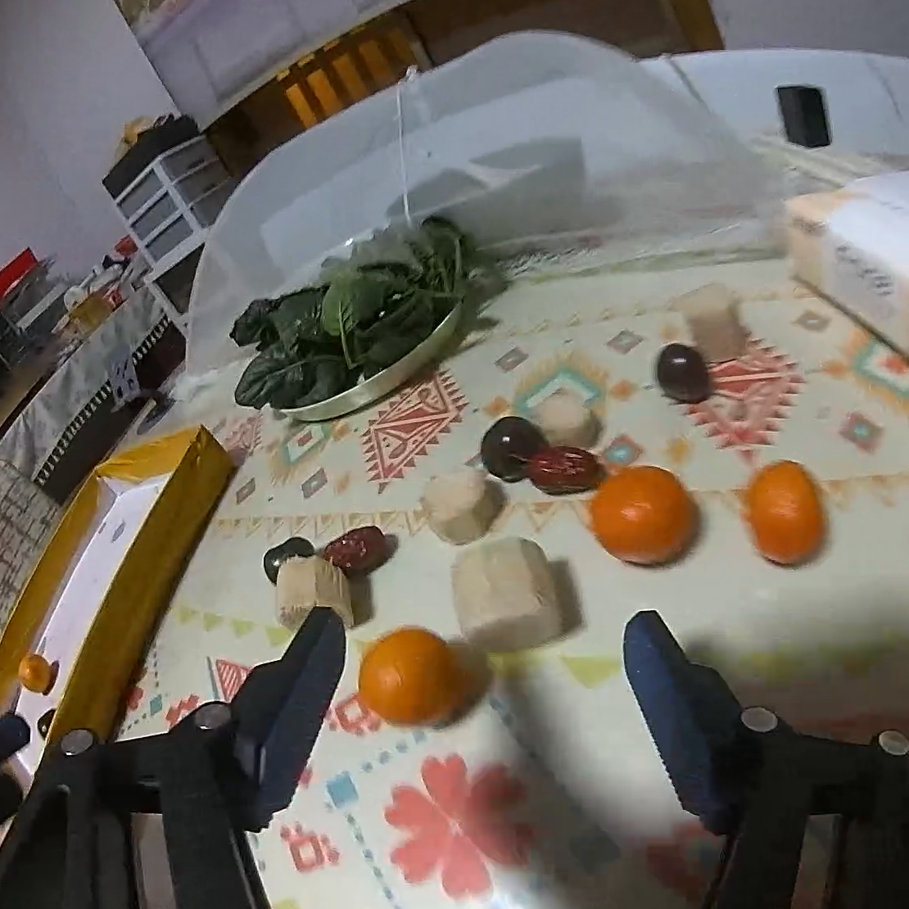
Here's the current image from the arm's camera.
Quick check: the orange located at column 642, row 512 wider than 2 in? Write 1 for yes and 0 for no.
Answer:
0
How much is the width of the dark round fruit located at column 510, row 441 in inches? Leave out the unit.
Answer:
0.9
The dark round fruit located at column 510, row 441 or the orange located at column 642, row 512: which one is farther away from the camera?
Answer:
dark round fruit
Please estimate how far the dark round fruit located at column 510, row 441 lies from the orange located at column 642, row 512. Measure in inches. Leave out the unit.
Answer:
3.0
